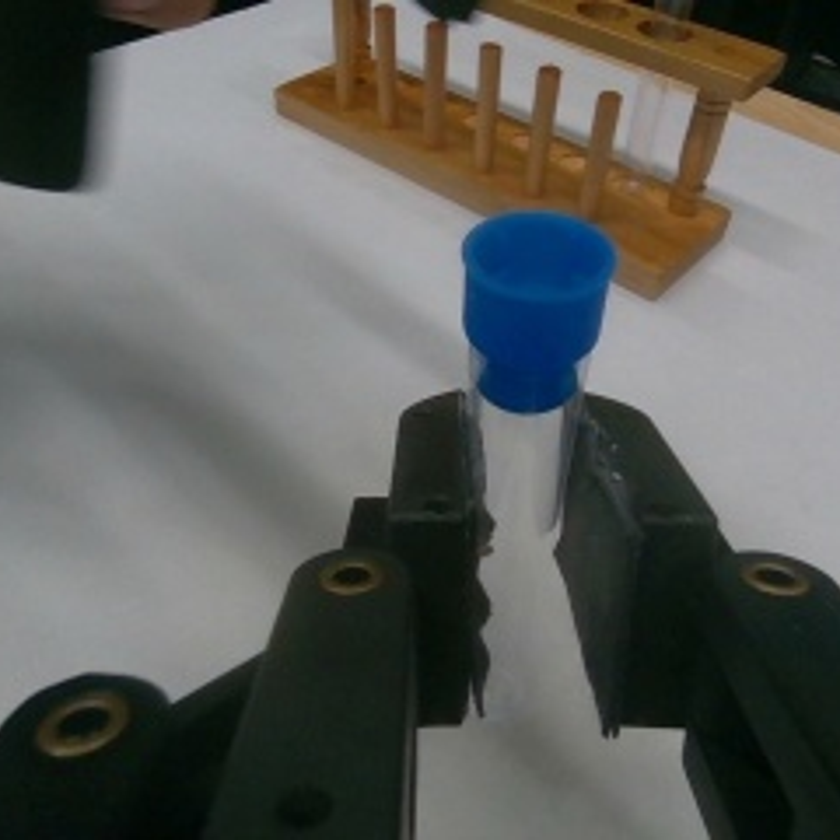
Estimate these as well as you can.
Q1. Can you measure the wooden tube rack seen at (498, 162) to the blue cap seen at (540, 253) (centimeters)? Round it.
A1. That's roughly 32 cm.

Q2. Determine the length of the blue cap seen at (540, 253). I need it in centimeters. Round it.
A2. Roughly 2 cm.

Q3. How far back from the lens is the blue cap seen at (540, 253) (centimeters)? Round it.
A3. Close to 7 cm.

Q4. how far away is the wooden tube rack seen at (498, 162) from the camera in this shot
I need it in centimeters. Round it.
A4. Roughly 37 cm from the viewpoint.

